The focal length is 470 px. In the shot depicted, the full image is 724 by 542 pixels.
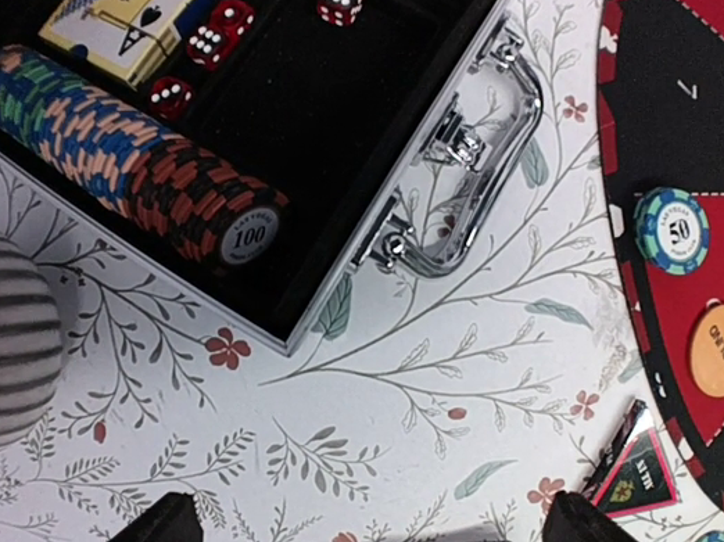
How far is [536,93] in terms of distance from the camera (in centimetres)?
18.7

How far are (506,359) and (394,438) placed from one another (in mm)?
60

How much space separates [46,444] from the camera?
0.19m

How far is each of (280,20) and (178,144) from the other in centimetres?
8.1

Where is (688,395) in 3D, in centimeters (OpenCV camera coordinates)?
(16.5, 6.2, 19.5)

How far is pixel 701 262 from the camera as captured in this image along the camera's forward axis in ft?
0.65

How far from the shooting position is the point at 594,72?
0.20 metres

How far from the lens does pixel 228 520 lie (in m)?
0.19

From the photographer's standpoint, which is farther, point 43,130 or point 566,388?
point 566,388

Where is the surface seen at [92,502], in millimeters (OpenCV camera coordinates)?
(-137, 115, 192)

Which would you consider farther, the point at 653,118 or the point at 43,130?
the point at 653,118

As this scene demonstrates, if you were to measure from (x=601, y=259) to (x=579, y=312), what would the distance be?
0.088ft

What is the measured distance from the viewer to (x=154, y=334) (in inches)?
7.70

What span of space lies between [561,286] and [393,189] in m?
0.09

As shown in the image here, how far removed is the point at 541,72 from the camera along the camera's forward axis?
0.20 m

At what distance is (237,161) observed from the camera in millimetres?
189

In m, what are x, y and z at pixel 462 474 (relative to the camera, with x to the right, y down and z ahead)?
(0.045, 0.091, 0.195)

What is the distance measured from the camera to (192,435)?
0.19 metres

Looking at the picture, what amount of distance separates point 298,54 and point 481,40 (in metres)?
0.08

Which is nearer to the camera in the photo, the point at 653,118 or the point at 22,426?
the point at 22,426

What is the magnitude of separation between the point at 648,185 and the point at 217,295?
20.0cm
